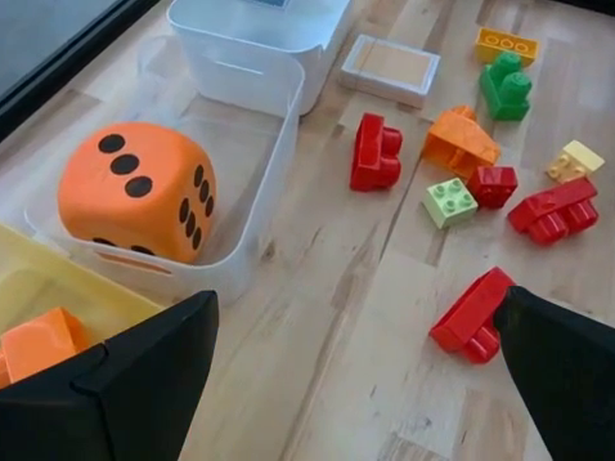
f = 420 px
(1) Given the orange die near (x=137, y=188) and the red block near (x=376, y=165), return the one farther from the camera. Reply in plain English.
Solution: In this photo, of the orange die near (x=137, y=188) and the red block near (x=376, y=165), the more distant one is the red block.
